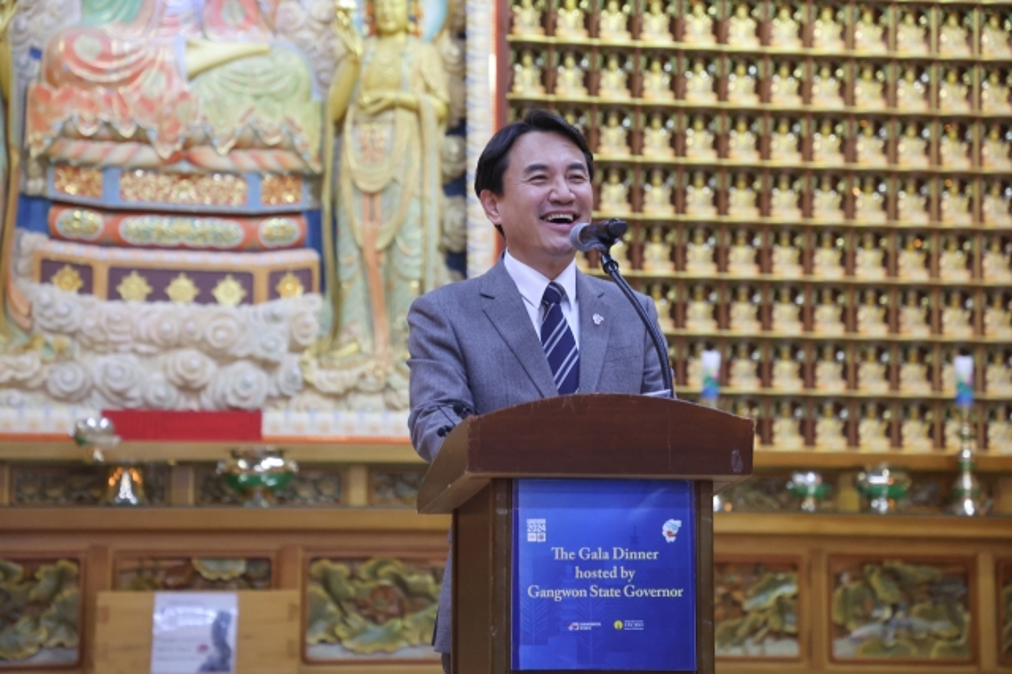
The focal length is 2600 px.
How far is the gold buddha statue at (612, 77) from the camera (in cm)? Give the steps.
Edges: (614, 55), (614, 99)
Physical size ≈ 17.5 cm
Size in the image = 99 − 55 = 44 px
Distance from the camera = focal length × physical size / size in the image = 2600 × 17.5 / 44 = 1034.1 cm
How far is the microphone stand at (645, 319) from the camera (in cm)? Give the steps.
Edges: (599, 249), (675, 397)
Physical size ≈ 23.8 cm
Size in the image = √((675 − 599)² + (397 − 249)²) = 166 px
Distance from the camera = focal length × physical size / size in the image = 2600 × 23.8 / 166 = 372.8 cm
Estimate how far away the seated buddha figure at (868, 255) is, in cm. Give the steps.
Edges: (870, 232), (870, 279)
Physical size ≈ 18.9 cm
Size in the image = 279 − 232 = 47 px
Distance from the camera = focal length × physical size / size in the image = 2600 × 18.9 / 47 = 1045.5 cm
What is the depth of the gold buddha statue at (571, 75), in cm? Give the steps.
Edges: (571, 52), (571, 97)
Physical size ≈ 17.8 cm
Size in the image = 97 − 52 = 45 px
Distance from the camera = focal length × physical size / size in the image = 2600 × 17.8 / 45 = 1028.4 cm
